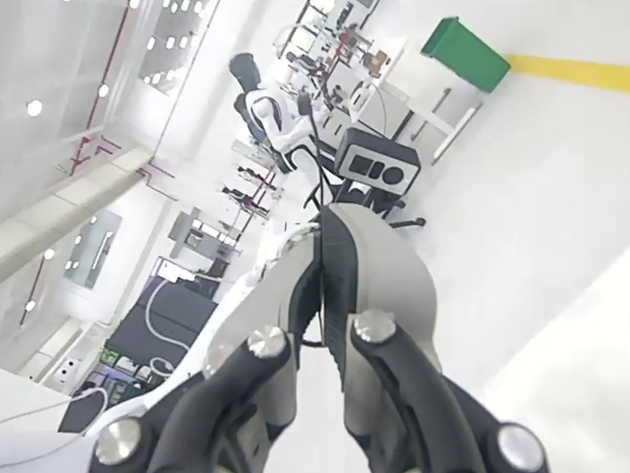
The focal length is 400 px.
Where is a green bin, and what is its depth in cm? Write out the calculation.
Pixel: (453, 46)
Endpoints: (434, 32), (502, 78)
Size in the image = √((502 - 434)² + (78 - 32)²) = 82 px
Physical size ≈ 49.2 cm
Distance from the camera = focal length · physical size / size in the image = 400 · 49.2 / 82 = 240.0 cm
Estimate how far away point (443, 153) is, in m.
2.582
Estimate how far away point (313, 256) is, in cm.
11.4
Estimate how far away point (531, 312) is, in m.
1.340
